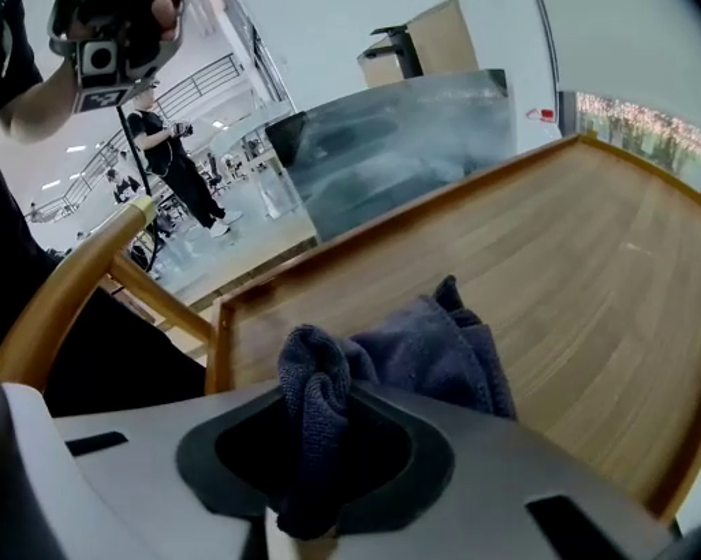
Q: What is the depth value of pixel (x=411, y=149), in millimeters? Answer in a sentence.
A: Measured from the camera, pixel (x=411, y=149) is 323 millimeters away.
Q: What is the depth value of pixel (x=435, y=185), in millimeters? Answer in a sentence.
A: Measured from the camera, pixel (x=435, y=185) is 379 millimeters away.
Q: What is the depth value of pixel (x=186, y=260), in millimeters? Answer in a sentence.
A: Measured from the camera, pixel (x=186, y=260) is 1864 millimeters away.
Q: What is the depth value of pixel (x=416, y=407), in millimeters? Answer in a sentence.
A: Measured from the camera, pixel (x=416, y=407) is 74 millimeters away.
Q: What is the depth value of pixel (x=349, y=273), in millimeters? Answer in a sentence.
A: Measured from the camera, pixel (x=349, y=273) is 184 millimeters away.
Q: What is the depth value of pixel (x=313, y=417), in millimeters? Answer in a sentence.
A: Measured from the camera, pixel (x=313, y=417) is 80 millimeters away.
